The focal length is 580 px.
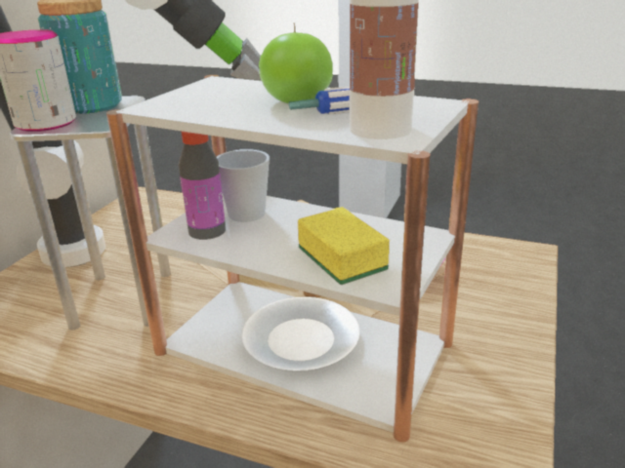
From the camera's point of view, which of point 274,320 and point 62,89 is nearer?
point 62,89

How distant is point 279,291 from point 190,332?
0.167 m

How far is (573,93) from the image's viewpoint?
4.572m

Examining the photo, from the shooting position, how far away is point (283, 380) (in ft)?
2.380

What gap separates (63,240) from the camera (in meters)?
1.006

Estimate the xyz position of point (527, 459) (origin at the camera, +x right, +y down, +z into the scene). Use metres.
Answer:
(0.231, 0.243, 0.623)

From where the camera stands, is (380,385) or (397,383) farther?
(380,385)

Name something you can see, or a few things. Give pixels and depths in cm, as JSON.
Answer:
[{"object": "plate", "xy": [300, 333], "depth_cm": 80.1}, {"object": "bottle", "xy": [201, 187], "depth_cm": 68.3}]

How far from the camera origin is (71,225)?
3.280 ft

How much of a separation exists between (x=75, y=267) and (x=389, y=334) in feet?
1.850

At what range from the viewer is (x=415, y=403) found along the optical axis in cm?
69.1

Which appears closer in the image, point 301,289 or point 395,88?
point 395,88

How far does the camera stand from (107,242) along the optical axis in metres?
1.087

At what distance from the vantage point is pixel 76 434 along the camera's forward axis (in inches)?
51.56

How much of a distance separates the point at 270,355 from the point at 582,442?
1161 mm

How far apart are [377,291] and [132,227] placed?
30.7cm

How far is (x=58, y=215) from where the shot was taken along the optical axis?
3.227 ft

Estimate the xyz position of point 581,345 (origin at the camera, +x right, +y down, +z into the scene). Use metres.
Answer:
(0.871, 0.362, 1.877)
